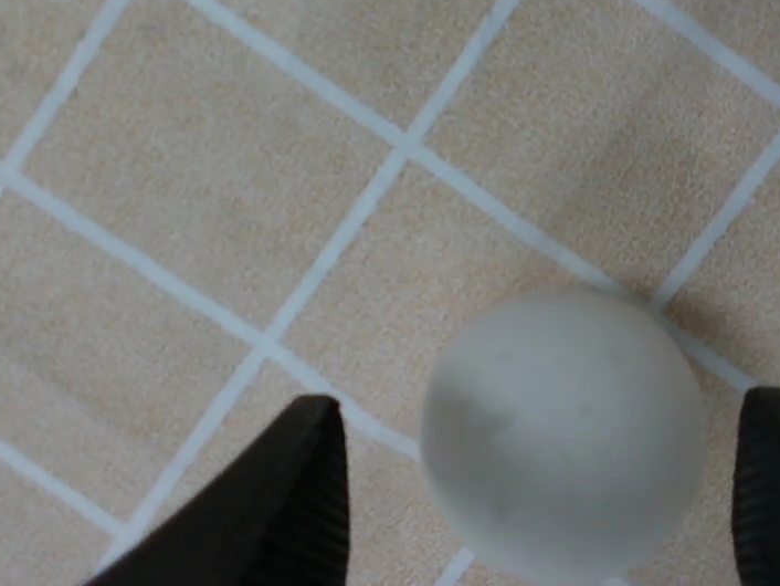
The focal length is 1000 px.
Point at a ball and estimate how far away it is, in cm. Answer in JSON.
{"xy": [561, 438], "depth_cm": 13.2}
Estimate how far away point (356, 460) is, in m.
0.163
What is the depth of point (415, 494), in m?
0.164
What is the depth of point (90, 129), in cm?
15.6
